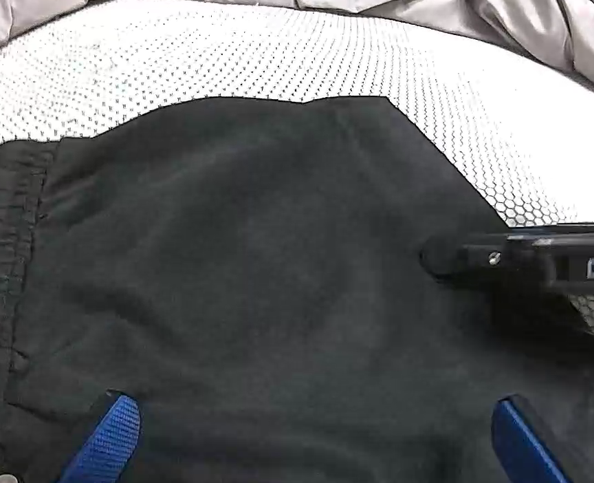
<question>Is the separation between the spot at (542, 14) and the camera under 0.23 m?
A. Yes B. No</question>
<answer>B</answer>
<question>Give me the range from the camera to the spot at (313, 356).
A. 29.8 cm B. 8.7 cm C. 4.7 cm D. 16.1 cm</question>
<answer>D</answer>
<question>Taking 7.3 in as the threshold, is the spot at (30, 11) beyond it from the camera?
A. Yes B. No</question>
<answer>A</answer>
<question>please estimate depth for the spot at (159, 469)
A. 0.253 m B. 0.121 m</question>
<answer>B</answer>
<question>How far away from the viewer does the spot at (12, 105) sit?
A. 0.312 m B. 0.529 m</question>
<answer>A</answer>
